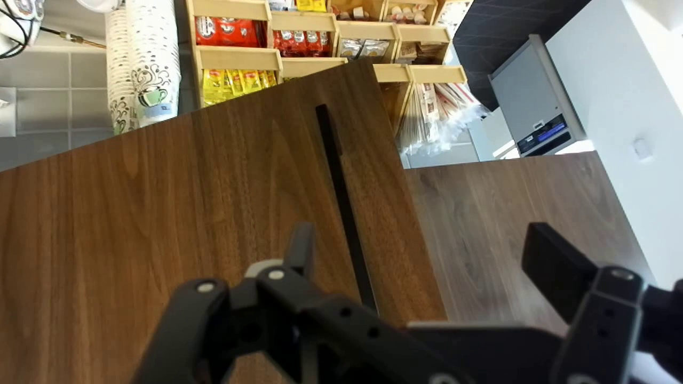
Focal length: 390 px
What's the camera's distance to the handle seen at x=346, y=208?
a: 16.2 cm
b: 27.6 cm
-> b
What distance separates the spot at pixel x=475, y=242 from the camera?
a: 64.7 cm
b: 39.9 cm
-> a
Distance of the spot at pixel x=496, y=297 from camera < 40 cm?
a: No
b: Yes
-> a
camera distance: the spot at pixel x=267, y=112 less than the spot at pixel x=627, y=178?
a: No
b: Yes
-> b
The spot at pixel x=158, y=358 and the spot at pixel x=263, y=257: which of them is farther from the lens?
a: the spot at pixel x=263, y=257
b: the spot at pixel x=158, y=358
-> a
